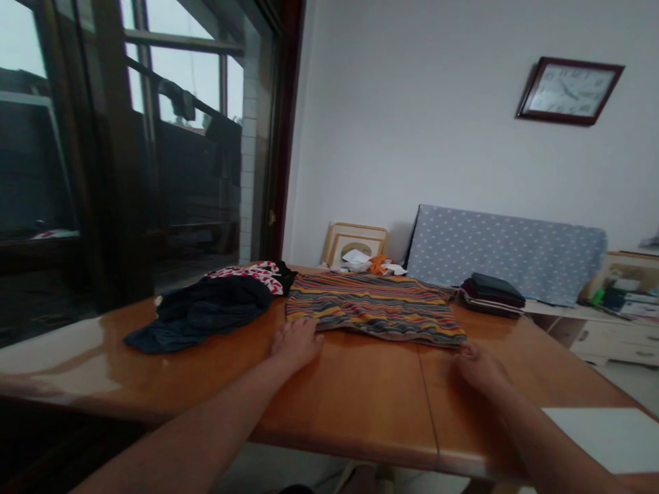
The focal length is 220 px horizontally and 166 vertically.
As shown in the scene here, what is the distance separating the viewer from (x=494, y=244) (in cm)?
132.7

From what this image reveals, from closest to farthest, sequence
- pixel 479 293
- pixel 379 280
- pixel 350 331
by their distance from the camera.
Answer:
pixel 350 331 < pixel 479 293 < pixel 379 280

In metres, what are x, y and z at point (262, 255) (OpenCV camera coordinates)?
(-0.474, 0.084, 1.756)

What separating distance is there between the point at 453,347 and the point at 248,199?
163.6cm

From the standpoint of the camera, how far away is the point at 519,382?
38.9cm

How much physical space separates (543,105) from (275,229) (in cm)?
202.2

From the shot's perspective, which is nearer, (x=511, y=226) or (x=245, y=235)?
(x=511, y=226)

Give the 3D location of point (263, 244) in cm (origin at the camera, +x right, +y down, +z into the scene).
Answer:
(-46.2, -2.0, 172.5)

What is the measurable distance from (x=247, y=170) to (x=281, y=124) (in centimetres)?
43.5

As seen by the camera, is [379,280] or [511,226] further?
[511,226]

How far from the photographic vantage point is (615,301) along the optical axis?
1300mm

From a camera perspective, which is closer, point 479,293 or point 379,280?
point 479,293

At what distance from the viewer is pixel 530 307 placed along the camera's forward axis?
1.326 metres

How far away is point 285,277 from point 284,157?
3.668 feet

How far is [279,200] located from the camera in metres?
1.614

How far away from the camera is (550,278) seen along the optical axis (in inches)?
51.25

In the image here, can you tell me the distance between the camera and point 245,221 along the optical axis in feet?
5.725

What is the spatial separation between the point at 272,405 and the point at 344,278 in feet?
1.967

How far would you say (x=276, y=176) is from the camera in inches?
60.38

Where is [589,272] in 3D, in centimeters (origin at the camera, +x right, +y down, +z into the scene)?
(189.0, 24.8, 125.4)

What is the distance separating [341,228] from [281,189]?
0.571m

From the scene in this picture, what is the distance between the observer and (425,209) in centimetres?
134.6

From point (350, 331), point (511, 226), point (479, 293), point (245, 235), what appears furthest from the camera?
point (245, 235)
